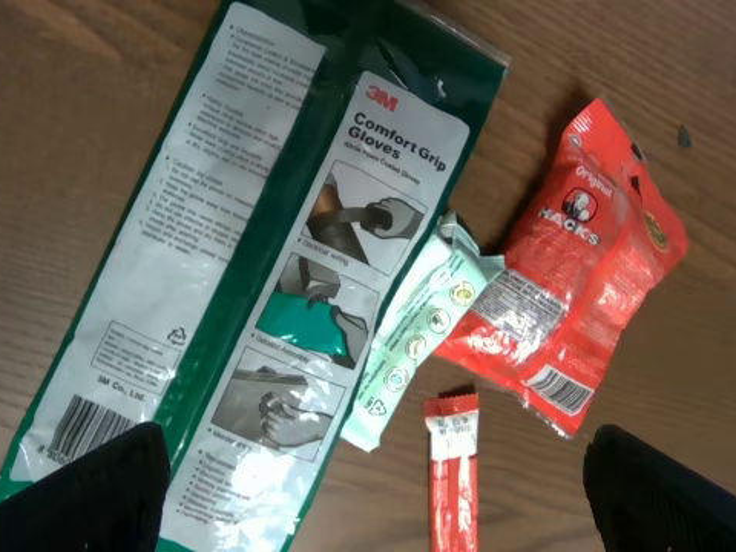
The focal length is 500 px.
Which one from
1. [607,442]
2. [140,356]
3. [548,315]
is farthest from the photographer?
[548,315]

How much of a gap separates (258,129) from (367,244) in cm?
7.4

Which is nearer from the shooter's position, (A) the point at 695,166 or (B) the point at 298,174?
(B) the point at 298,174

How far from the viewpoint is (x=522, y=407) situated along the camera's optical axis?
1.006 feet

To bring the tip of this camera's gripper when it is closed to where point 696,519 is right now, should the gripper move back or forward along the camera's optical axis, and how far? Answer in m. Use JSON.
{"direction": "back", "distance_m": 0.032}

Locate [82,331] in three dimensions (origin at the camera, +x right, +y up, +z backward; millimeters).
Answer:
(-130, -26, -227)

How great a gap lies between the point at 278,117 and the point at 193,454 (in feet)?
0.53

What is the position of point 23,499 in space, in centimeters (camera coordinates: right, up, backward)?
(-4.6, -3.0, -6.7)

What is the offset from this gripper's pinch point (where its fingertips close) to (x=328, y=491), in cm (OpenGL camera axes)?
(-2.2, -8.6, -18.1)

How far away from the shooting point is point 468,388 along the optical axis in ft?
0.96

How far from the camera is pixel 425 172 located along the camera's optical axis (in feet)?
0.79

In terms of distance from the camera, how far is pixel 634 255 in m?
0.27

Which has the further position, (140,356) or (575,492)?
(575,492)

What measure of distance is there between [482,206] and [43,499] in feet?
0.84

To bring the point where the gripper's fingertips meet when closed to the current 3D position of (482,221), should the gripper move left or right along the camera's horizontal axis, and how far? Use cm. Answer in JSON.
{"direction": "right", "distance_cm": 6.6}

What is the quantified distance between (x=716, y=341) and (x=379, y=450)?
25.4 centimetres

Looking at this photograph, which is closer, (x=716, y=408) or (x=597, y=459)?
(x=597, y=459)

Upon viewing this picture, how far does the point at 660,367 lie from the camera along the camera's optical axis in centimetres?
33.4

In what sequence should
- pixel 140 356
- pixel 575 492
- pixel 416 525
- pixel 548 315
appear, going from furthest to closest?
pixel 575 492, pixel 416 525, pixel 548 315, pixel 140 356

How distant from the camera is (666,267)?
0.945ft

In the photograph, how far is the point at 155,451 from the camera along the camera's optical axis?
0.10 meters

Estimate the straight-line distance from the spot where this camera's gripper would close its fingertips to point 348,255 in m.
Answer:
0.14

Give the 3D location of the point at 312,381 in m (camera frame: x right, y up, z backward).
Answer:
(-0.026, -0.049, -0.231)

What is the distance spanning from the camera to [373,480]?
0.28m

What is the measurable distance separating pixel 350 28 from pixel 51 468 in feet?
0.81

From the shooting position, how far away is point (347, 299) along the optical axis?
0.23 m

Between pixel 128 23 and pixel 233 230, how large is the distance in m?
0.11
